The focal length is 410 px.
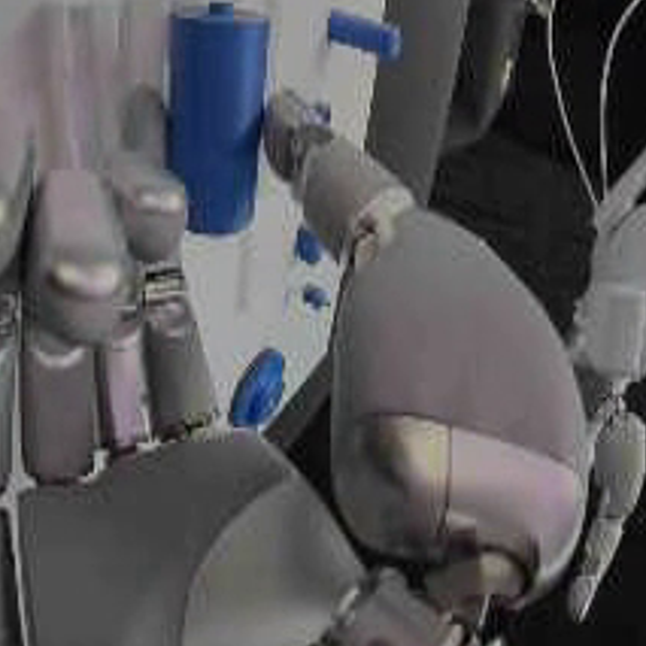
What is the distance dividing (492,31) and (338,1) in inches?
49.18

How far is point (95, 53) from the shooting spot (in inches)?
3.97

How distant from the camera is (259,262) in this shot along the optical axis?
248 millimetres

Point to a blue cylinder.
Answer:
[216,110]

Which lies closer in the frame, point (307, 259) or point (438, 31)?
point (307, 259)

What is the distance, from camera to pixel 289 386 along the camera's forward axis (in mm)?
412

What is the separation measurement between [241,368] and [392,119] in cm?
24.9

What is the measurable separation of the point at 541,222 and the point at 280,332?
239.0cm

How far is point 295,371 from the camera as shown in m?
0.41

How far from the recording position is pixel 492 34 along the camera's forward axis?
1.16 metres

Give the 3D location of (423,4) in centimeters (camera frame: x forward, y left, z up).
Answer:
(35.7, -11.4, 24.8)

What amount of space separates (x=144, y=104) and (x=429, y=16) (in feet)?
1.24

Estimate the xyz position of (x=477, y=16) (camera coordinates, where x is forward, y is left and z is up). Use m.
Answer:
(1.154, -0.555, 0.761)

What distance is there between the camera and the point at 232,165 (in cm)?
12.8

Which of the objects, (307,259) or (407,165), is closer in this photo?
(307,259)

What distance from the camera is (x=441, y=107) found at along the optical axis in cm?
58.1

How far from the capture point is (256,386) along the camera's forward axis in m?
0.30
